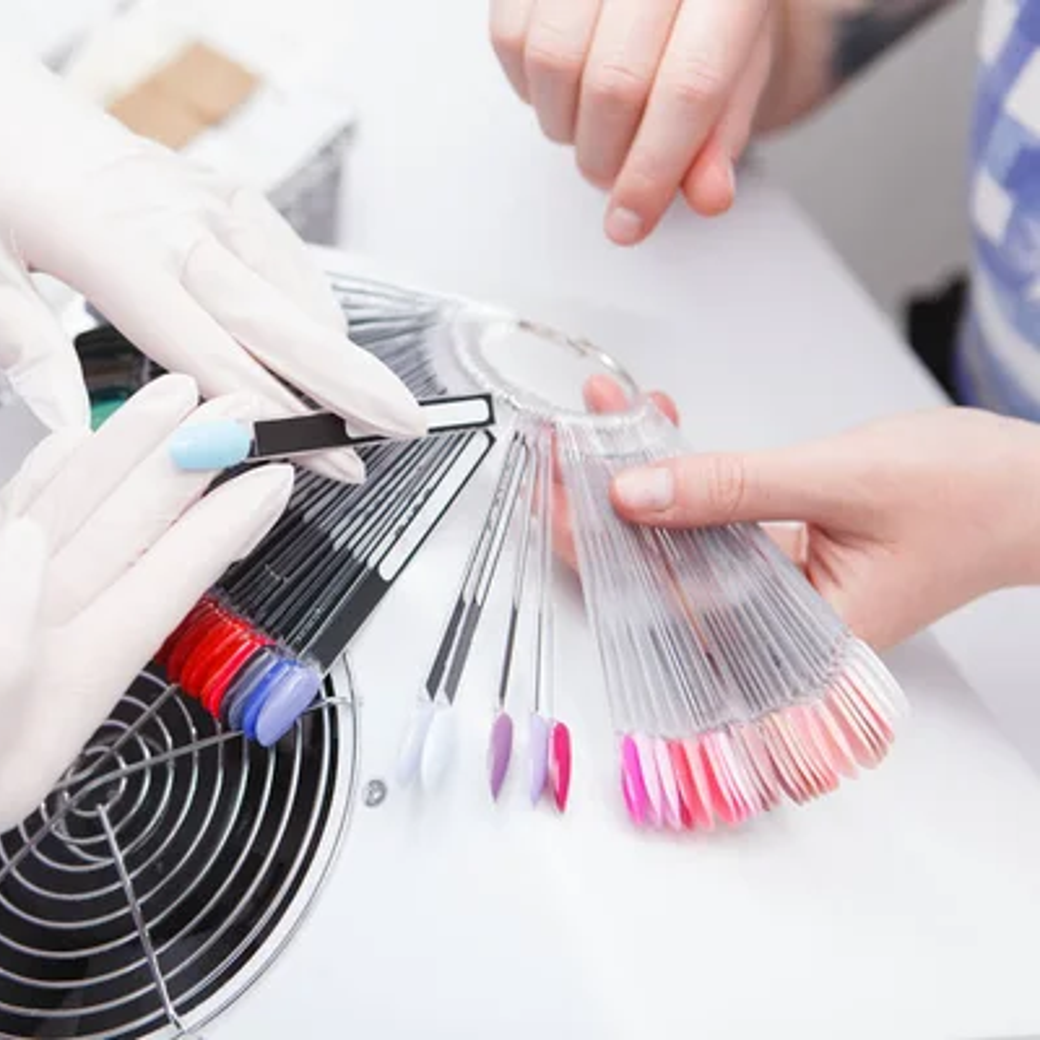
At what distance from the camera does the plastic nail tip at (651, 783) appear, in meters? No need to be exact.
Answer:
That's 0.56m.
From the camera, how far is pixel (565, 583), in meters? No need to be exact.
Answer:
It's about 0.61m away.
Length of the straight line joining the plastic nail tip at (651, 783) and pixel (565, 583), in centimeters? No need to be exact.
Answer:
Straight line: 8cm.
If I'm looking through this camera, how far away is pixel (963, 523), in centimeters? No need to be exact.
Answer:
Close to 63cm.
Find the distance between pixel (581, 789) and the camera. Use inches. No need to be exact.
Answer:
Maybe 22in.
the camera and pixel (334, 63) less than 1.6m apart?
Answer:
Yes
